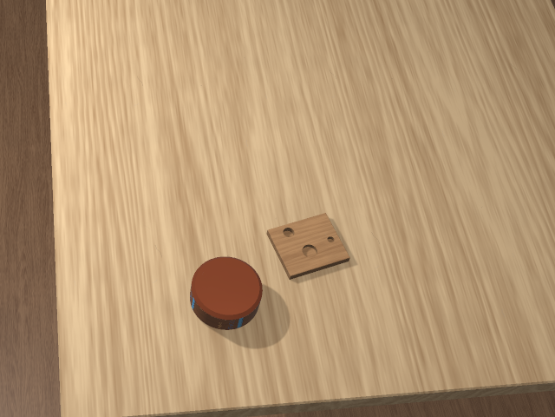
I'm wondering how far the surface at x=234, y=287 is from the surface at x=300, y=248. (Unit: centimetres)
About 11.8 cm.
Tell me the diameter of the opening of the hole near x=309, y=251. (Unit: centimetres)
About 1.9 cm.
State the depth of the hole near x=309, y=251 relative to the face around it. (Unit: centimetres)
About 0.6 cm.
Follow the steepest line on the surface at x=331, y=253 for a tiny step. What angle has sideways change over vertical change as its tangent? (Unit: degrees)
About 90°.
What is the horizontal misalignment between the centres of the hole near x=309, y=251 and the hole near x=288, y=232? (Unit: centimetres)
About 3.7 cm.
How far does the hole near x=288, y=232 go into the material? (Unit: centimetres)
About 0.8 cm.
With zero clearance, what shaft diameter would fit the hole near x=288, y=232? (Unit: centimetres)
About 1.4 cm.
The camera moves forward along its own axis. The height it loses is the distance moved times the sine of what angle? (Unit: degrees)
About 55°.
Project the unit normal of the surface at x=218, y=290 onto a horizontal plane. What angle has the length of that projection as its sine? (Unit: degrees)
About 0°.
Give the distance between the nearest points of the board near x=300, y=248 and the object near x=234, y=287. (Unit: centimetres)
About 4.5 cm.
